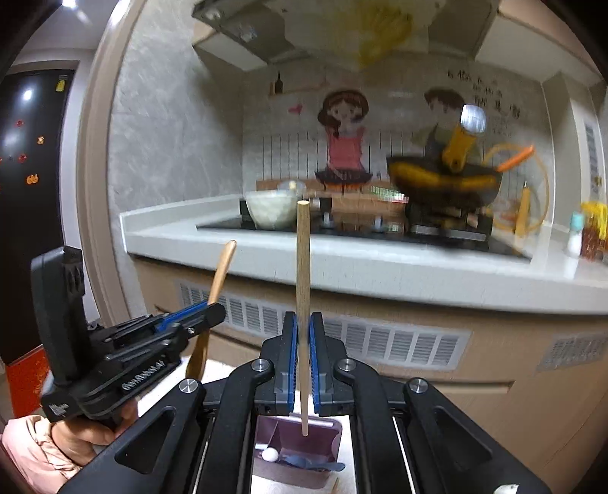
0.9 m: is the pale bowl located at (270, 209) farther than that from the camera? no
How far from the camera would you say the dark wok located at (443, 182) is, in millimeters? approx. 378 mm
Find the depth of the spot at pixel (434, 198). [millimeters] approx. 412 mm
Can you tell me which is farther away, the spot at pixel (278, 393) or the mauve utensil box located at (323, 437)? the mauve utensil box located at (323, 437)
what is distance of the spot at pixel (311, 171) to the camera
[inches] approx. 34.5 in
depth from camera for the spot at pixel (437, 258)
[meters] approx. 0.264 m
